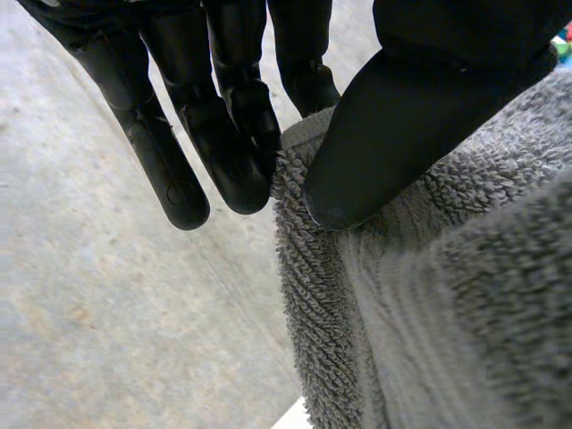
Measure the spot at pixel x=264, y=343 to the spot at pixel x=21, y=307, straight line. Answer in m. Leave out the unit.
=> 0.449
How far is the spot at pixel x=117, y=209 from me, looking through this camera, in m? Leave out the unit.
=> 0.689
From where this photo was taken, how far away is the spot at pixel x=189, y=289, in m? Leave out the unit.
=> 0.709
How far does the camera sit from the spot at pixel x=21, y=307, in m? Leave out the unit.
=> 0.596
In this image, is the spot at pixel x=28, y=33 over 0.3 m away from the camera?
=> yes
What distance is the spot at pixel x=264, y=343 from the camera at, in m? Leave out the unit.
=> 0.745
